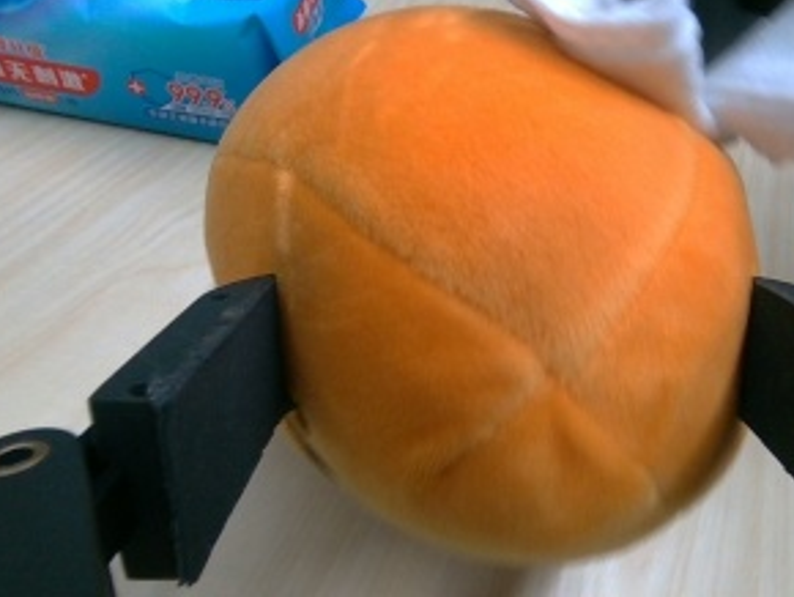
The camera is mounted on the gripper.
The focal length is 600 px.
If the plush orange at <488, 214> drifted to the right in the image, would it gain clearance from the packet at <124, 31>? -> yes
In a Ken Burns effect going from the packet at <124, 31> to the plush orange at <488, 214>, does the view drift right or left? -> right
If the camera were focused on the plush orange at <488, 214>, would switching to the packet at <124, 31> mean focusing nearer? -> no
